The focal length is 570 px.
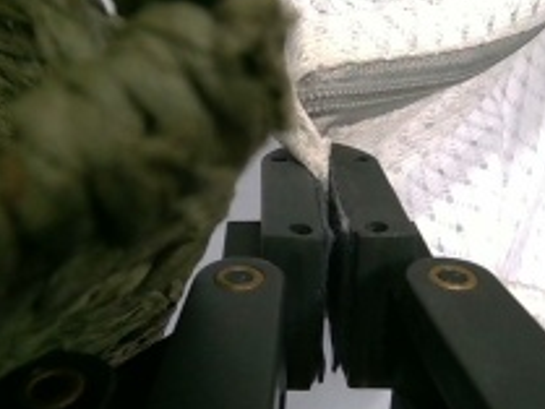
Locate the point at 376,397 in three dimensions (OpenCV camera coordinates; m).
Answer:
(0.026, 0.047, 0.139)

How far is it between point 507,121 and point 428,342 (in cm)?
11.7

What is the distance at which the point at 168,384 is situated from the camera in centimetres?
5.1

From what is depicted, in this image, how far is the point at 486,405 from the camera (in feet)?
0.153

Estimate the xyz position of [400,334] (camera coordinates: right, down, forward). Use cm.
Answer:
(1.5, 1.6, 6.8)

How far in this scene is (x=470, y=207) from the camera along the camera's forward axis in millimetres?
148

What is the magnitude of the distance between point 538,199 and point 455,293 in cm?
11.2

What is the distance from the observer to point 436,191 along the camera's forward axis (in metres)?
0.146

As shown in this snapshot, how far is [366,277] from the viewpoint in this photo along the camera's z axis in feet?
0.226

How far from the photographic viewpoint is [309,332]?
72 mm

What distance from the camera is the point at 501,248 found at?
0.149 metres

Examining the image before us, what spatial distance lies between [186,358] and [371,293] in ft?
0.085

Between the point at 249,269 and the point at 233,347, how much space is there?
1.4 centimetres

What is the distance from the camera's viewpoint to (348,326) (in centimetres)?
7.1

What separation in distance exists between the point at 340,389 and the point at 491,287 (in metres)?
0.083

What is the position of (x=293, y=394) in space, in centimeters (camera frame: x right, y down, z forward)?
(0.5, 4.5, 13.5)

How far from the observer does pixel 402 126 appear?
0.454 feet
